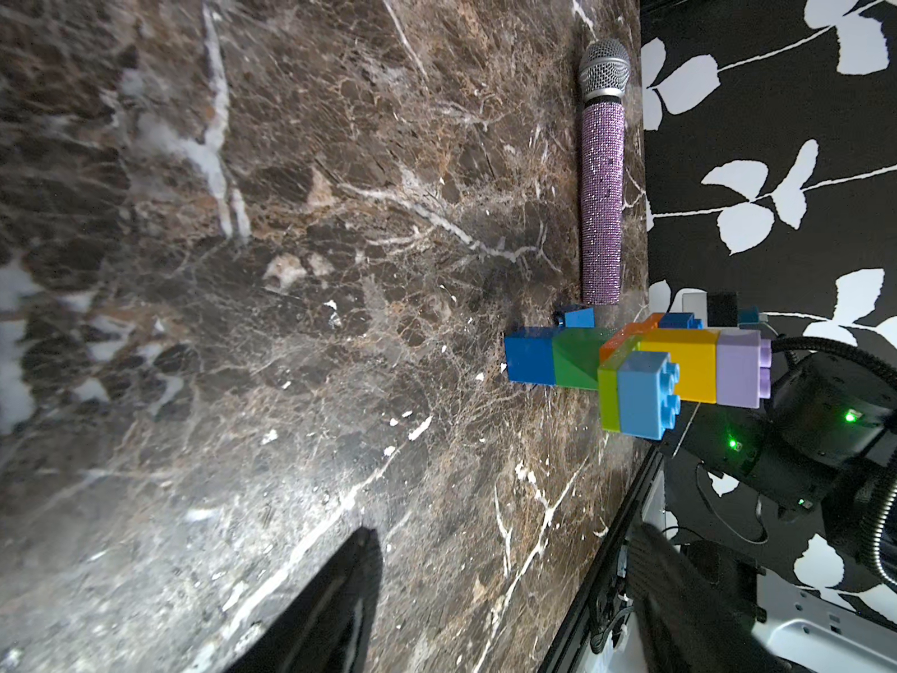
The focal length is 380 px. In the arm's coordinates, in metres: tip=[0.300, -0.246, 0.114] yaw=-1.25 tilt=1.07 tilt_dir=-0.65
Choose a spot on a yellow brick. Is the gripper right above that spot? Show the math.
Yellow brick: pixel (689, 346)
Spot straight below the gripper: (290, 471)
Error right in the picture ≈ 0.149 m
Error up in the picture ≈ 0.045 m
Picture right, in the arm's axes = (cos(yaw), sin(yaw)) = (cos(-1.25), sin(-1.25)) = (0.315, -0.949)
Picture up, in the arm's axes = (-sin(yaw), cos(yaw)) = (0.949, 0.315)
Move = error right × picture right + error up × picture up = 0.149 × (0.315, -0.949) + 0.045 × (0.949, 0.315) = (0.090, -0.127) m
New position = tip + move = (0.300, -0.246) + (0.090, -0.127) = (0.390, -0.373) m
Distance to move = √(0.090² + (-0.127)²) = 0.156 m
Lined up (within 0.02 m)? 0.156 ≥ 0.02, so no
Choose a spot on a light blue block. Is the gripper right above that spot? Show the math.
Light blue block: pixel (648, 377)
Spot straight below the gripper: (290, 471)
Error right in the picture ≈ 0.106 m
Error up in the picture ≈ 0.032 m
Picture right, in the arm's axes = (cos(yaw), sin(yaw)) = (cos(-1.25), sin(-1.25)) = (0.315, -0.949)
Picture up, in the arm's axes = (-sin(yaw), cos(yaw)) = (0.949, 0.315)
Move = error right × picture right + error up × picture up = 0.106 × (0.315, -0.949) + 0.032 × (0.949, 0.315) = (0.064, -0.091) m
New position = tip + move = (0.300, -0.246) + (0.064, -0.091) = (0.364, -0.337) m
Distance to move = √(0.064² + (-0.091)²) = 0.111 m
Lined up (within 0.02 m)? 0.111 ≥ 0.02, so no
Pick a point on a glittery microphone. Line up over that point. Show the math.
Glittery microphone: pixel (604, 66)
Spot straight below the gripper: (290, 471)
Error right in the picture ≈ 0.260 m
Error up in the picture ≈ 0.293 m
Picture right, in the arm's axes = (cos(yaw), sin(yaw)) = (cos(-1.25), sin(-1.25)) = (0.315, -0.949)
Picture up, in the arm's axes = (-sin(yaw), cos(yaw)) = (0.949, 0.315)
Move = error right × picture right + error up × picture up = 0.260 × (0.315, -0.949) + 0.293 × (0.949, 0.315) = (0.360, -0.154) m
New position = tip + move = (0.300, -0.246) + (0.360, -0.154) = (0.660, -0.400) m
Distance to move = √(0.360² + (-0.154)²) = 0.392 m
Lined up to begin with (within 0.02 m)? 0.392 ≥ 0.02, so no
